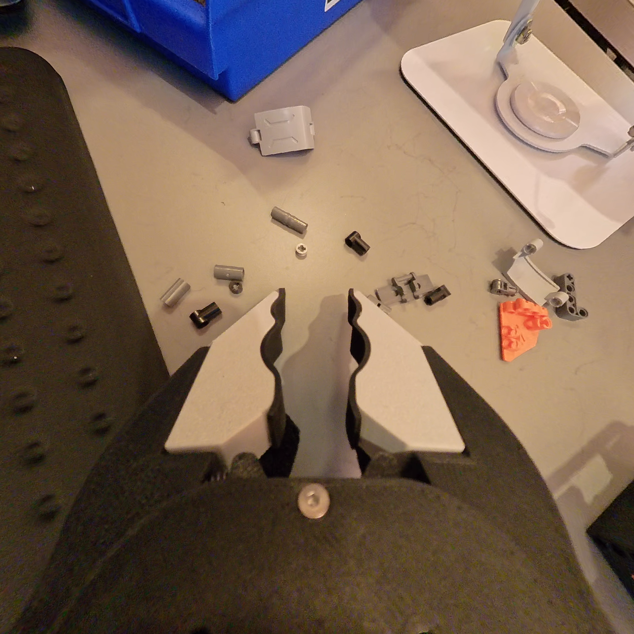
Q: Which is the more faraway one, the spot at <633, 82> or the spot at <191, 17>?
A: The spot at <633, 82>
Q: Which is the more faraway one, the spot at <18, 202> or the spot at <524, 174>?
A: The spot at <524, 174>
Q: Which is the more faraway one, the spot at <57, 65> or the spot at <290, 508>?
A: The spot at <57, 65>
